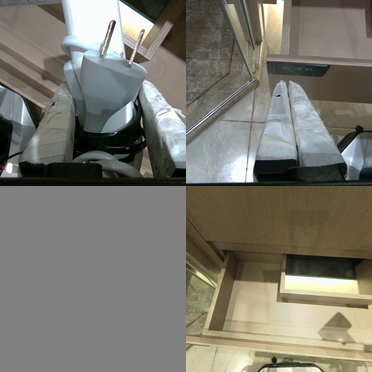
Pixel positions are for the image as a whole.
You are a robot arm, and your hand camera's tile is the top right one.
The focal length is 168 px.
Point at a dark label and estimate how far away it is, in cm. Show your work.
Pixel: (298, 69)
Endpoints: (267, 67), (327, 71)
Size in pixels = √((327 − 267)² + (71 − 67)²) = 60 px
True size ≈ 9.1 cm
Depth = focal length × true size ÷ size in pixels = 168 × 9.1 ÷ 60 = 25.5 cm
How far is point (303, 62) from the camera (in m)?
0.24
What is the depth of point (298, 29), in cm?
45.0
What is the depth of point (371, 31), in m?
0.45
